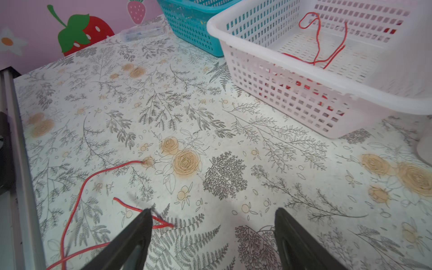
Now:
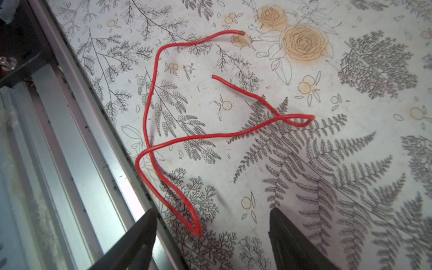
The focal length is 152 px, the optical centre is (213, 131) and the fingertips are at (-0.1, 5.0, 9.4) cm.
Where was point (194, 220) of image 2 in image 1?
out of view
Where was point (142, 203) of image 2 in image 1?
out of view
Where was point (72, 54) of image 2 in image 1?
[30, 180]
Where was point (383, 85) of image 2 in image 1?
[227, 189]
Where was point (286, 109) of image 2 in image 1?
[167, 213]
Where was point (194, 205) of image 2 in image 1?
out of view
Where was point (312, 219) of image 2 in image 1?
out of view
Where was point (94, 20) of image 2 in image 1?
[54, 152]
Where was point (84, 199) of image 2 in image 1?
out of view
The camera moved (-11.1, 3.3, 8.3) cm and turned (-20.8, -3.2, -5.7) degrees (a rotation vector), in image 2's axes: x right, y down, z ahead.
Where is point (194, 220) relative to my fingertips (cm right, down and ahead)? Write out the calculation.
Same point in image 1: out of view, so can't triangulate
Depth ≈ 10.3 cm
Right of the camera ≈ -1.3 cm
Down from the camera ≈ 5.7 cm
From the fingertips = (right, down, depth) − fingertips = (-1.3, 5.7, 10.3) − (-0.1, 5.0, 9.4) = (-1.2, 0.7, 0.9) cm
Between the fingers? yes
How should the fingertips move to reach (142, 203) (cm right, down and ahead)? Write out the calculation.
Same point in image 1: out of view, so can't triangulate
Depth ≈ 11.7 cm
Right of the camera ≈ -5.5 cm
Down from the camera ≈ 5.2 cm
From the fingertips = (right, down, depth) − fingertips = (-5.5, 5.2, 11.7) − (-0.1, 5.0, 9.4) = (-5.4, 0.2, 2.3) cm
Between the fingers? no
